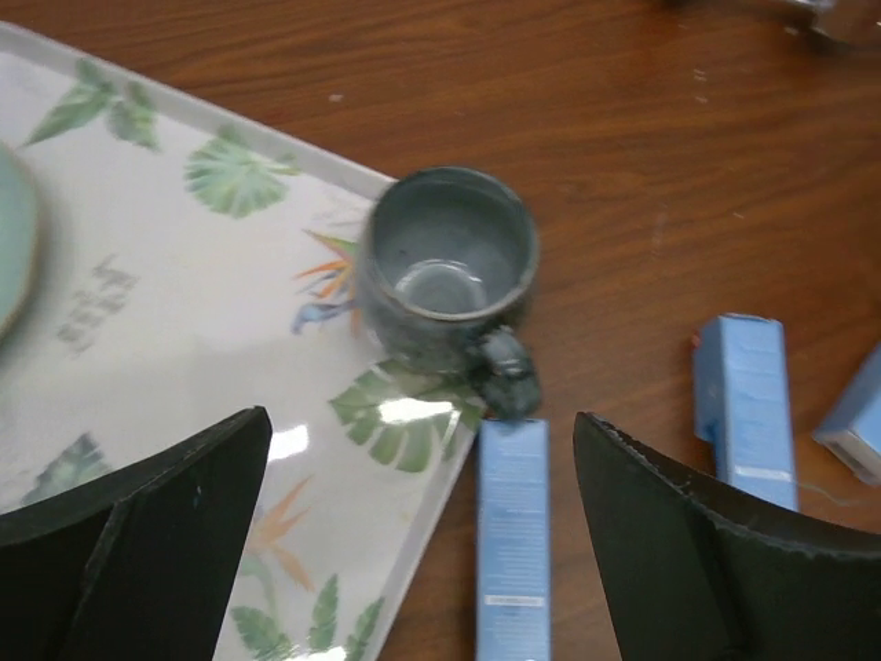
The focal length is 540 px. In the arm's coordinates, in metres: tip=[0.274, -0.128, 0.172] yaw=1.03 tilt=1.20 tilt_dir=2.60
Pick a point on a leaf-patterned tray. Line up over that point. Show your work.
Leaf-patterned tray: at (190, 302)
Where the gripper would land: (427, 480)
Gap right in the picture ≈ -0.143 m
Gap up in the picture ≈ 0.101 m
Picture right, in the arm's axes = (cos(yaw), sin(yaw)) = (cos(1.03), sin(1.03)) = (0.515, 0.857)
Picture up, in the arm's axes = (-sin(yaw), cos(yaw)) = (-0.857, 0.515)
Move = gap right * picture right + gap up * picture up = -0.143 * (0.515, 0.857) + 0.101 * (-0.857, 0.515) = (-0.160, -0.071) m
Target = tip + move = (0.274, -0.128) + (-0.160, -0.071) = (0.114, -0.199) m
Distance to move = sqrt((-0.160)^2 + (-0.071)^2) = 0.175 m
Lined up before the move (within 0.02 m)? 0.175 >= 0.02, so no
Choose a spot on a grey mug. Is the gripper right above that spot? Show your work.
Grey mug: at (448, 251)
Where the gripper would land: (427, 480)
Gap right in the picture ≈ 0.010 m
Gap up in the picture ≈ 0.129 m
Picture right, in the arm's axes = (cos(yaw), sin(yaw)) = (cos(1.03), sin(1.03)) = (0.515, 0.857)
Picture up, in the arm's axes = (-sin(yaw), cos(yaw)) = (-0.857, 0.515)
Move = gap right * picture right + gap up * picture up = 0.010 * (0.515, 0.857) + 0.129 * (-0.857, 0.515) = (-0.105, 0.075) m
Target = tip + move = (0.274, -0.128) + (-0.105, 0.075) = (0.169, -0.053) m
Distance to move = sqrt((-0.105)^2 + 0.075^2) = 0.129 m
Lined up (within 0.02 m)? 0.129 >= 0.02, so no
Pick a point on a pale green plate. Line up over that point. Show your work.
Pale green plate: at (17, 189)
Where the gripper would land: (427, 480)
Gap right in the picture ≈ -0.247 m
Gap up in the picture ≈ 0.162 m
Picture right, in the arm's axes = (cos(yaw), sin(yaw)) = (cos(1.03), sin(1.03)) = (0.515, 0.857)
Picture up, in the arm's axes = (-sin(yaw), cos(yaw)) = (-0.857, 0.515)
Move = gap right * picture right + gap up * picture up = -0.247 * (0.515, 0.857) + 0.162 * (-0.857, 0.515) = (-0.266, -0.128) m
Target = tip + move = (0.274, -0.128) + (-0.266, -0.128) = (0.008, -0.256) m
Distance to move = sqrt((-0.266)^2 + (-0.128)^2) = 0.295 m
Lined up before the move (within 0.02 m)? 0.295 >= 0.02, so no
